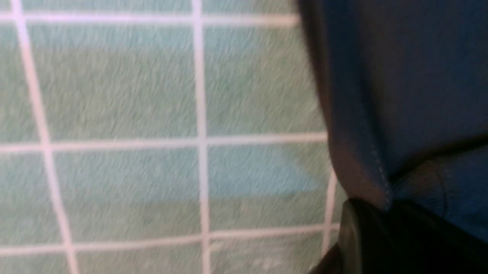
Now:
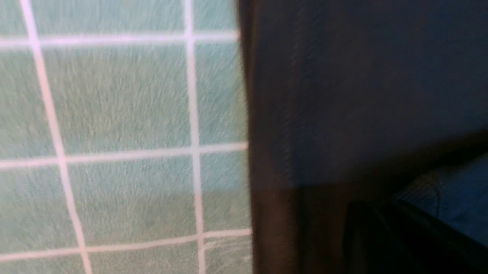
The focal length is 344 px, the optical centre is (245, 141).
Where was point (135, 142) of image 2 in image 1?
[132, 131]
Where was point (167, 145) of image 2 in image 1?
[170, 136]
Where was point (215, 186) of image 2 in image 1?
[221, 182]
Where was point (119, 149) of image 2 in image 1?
[115, 138]
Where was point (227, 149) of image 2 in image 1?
[236, 142]
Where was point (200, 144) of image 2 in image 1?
[208, 135]
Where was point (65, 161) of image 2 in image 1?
[51, 149]
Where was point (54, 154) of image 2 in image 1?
[37, 140]
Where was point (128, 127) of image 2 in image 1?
[125, 113]
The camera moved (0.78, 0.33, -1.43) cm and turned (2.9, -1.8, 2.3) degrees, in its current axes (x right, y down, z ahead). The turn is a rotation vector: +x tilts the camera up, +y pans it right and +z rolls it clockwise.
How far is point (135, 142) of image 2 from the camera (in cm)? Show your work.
In image 1: (132, 131)
Lens distortion: small
Corrected for the turn = (132, 131) rotated by (-2.9, 1.8, -2.3) degrees = (144, 153)
Parallax in y = 153 - 142 = 11 px
Pixels from centre = 153 - 141 = 12 px
Depth = (focal length · move down - pixels from centre · move ahead) / parallax = (344 · 0.33 - 12 · (-1.43)) / 11 = (113.52 - (-17.16)) / 11 = 130.68 / 11 = 11.9 cm
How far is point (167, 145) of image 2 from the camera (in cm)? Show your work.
In image 1: (170, 136)
Lens distortion: small
Corrected for the turn = (170, 136) rotated by (-2.9, 1.8, -2.3) degrees = (181, 156)
Parallax in x = 181 - 167 = 14 px
Pixels from centre = 181 - 245 = -64 px
Depth = (focal length · move right - pixels from centre · move ahead) / parallax = (344 · 0.78 - (-64) · (-1.43)) / 14 = (268.32 - 91.52) / 14 = 176.8 / 14 = 12.6 cm
